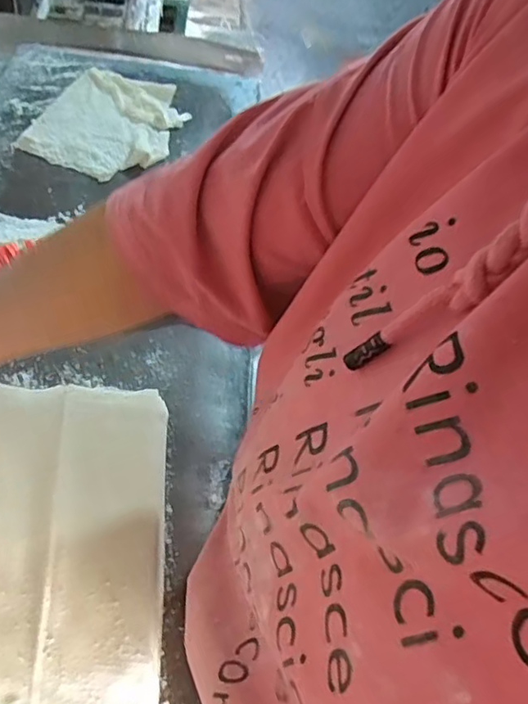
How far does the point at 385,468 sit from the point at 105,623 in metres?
0.285

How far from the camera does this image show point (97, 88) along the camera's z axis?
2.407 feet

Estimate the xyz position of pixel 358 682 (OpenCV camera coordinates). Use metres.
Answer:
(0.030, 0.111, 0.201)

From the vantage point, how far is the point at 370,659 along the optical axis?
0.201 metres

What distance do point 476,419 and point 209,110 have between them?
670mm

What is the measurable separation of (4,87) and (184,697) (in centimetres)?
72.6

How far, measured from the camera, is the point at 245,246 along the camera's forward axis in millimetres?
318

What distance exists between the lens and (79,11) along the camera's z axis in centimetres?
194.4

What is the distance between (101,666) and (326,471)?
0.868 feet

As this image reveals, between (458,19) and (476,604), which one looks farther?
(458,19)

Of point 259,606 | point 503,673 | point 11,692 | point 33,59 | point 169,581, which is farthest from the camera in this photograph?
point 33,59

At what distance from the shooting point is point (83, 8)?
1.945m

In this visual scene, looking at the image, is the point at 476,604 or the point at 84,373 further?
the point at 84,373

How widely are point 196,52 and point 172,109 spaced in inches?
5.90

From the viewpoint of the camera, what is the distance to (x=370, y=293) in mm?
250

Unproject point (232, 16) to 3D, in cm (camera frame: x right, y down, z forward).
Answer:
(-13.9, -131.6, 226.6)

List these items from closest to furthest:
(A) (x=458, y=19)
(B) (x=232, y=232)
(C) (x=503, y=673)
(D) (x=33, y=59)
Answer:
(C) (x=503, y=673)
(A) (x=458, y=19)
(B) (x=232, y=232)
(D) (x=33, y=59)

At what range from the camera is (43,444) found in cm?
44.6

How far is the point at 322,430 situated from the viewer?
9.79 inches

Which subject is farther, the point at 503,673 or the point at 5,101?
the point at 5,101

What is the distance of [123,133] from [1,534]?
0.497m

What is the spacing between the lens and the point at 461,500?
18.5 cm

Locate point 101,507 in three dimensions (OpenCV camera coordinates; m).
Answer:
(-0.129, 0.122, 0.435)
